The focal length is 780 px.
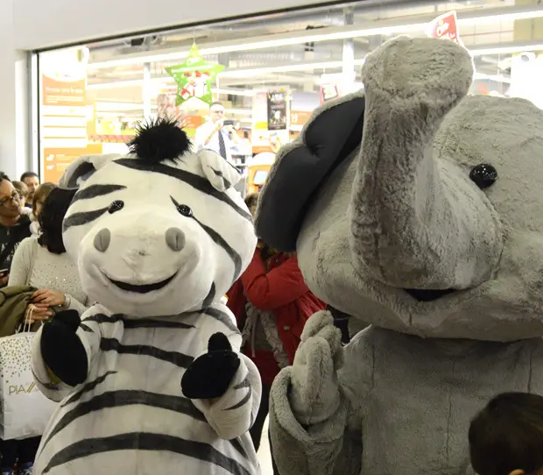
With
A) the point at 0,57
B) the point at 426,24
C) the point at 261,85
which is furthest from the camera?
the point at 261,85

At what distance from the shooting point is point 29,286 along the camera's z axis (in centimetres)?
294

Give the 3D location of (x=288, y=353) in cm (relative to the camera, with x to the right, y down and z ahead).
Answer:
(6, 43, 288)

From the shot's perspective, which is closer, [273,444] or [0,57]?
[273,444]

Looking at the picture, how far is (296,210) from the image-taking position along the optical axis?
147 cm

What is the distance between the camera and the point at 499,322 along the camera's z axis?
1286mm

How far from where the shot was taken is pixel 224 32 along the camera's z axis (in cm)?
633

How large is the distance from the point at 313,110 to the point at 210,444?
3.17 ft

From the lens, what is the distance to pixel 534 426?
4.04 ft

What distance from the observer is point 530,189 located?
133 centimetres

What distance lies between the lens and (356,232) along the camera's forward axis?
42.9 inches

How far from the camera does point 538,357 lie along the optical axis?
1429 mm

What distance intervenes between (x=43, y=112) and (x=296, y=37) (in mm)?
2838

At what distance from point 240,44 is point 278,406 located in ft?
17.5

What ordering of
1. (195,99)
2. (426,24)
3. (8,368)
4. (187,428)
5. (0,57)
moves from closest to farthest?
(187,428) → (8,368) → (426,24) → (195,99) → (0,57)

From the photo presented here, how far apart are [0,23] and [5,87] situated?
65 centimetres

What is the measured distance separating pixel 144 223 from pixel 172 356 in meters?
0.36

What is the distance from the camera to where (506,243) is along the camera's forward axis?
4.20 feet

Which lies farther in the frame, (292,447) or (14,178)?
(14,178)

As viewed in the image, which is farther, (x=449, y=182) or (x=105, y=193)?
(x=105, y=193)

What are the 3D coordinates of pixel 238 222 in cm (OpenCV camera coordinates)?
(-9, -4, 212)

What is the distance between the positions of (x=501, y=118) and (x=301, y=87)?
10.1 m

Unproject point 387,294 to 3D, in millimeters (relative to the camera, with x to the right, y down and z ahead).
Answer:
(187, 91, 1267)
